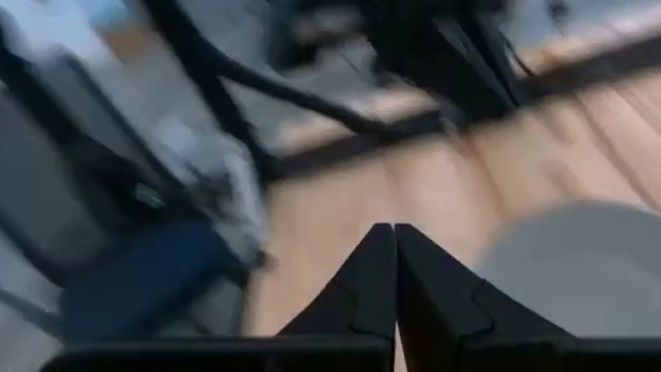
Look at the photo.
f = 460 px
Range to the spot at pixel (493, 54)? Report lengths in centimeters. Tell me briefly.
Close to 22.4 cm.
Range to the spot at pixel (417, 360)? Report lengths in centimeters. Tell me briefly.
Close to 8.2 cm.
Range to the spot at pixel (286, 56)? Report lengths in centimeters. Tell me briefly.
Close to 21.8 cm.
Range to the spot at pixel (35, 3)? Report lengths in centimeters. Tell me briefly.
Close to 443.9 cm.
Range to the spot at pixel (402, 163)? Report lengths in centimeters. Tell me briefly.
Close to 69.3 cm.
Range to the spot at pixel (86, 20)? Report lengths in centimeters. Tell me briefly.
Close to 469.0 cm.
